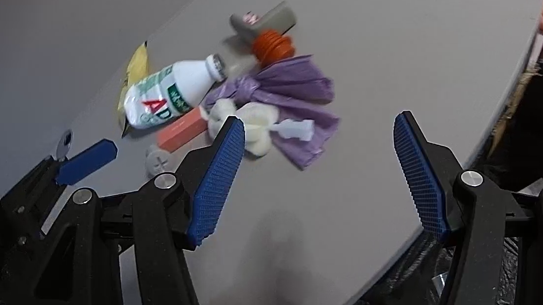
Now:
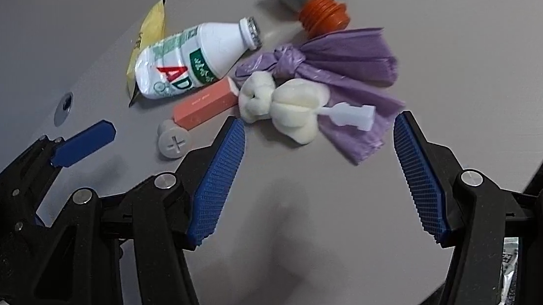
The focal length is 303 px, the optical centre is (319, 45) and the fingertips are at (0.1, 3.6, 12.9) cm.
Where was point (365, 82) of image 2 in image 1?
[307, 101]
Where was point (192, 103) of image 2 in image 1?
[172, 129]
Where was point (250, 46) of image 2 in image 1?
[217, 79]
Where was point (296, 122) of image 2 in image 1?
[251, 138]
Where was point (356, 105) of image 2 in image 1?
[298, 120]
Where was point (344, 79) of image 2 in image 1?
[290, 100]
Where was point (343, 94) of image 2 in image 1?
[290, 112]
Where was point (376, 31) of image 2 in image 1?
[308, 58]
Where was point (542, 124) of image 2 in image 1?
[469, 124]
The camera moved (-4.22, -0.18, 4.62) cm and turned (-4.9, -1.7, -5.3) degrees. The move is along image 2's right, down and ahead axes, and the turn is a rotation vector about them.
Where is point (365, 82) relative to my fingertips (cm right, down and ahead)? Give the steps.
Same point in image 1: (307, 101)
Lens distortion: small
Without the rotation = (307, 101) rotated by (4.9, 1.7, 5.3) degrees = (312, 74)
Shift in x = 312 - 365 = -53 px
Pixels from centre = 312 - 319 = -7 px
Depth = (focal length * move right - pixels from centre * move ahead) / shift = (303 * (-4.22) - (-7) * 4.62) / (-53) = (-1278.66 - (-32.34)) / (-53) = -1246.32 / (-53) = 23.5 cm
Right of the camera = (x - centre x) * depth / focal length = (365 - 319) * 23.5 / 303 = 3.6 cm
Down from the camera = (y - centre y) * depth / focal length = (82 - 45) * 23.5 / 303 = 2.9 cm
Offset = (right, down, depth) - fingertips = (3.6, 2.9, 23.5) - (0.1, 3.6, 12.9) = (3.5, -0.7, 10.6) cm
Is that point where the fingertips would close? no
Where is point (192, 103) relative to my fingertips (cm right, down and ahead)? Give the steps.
Same point in image 1: (172, 129)
Lens distortion: too large to triangulate
Depth by eye ≈ 25.9 cm
Right of the camera ≈ -11.8 cm
Down from the camera ≈ 5.4 cm
Offset = (right, down, depth) - fingertips = (-11.8, 5.4, 25.9) - (0.1, 3.6, 12.9) = (-11.9, 1.8, 13.0) cm
Is that point where the fingertips would close? no
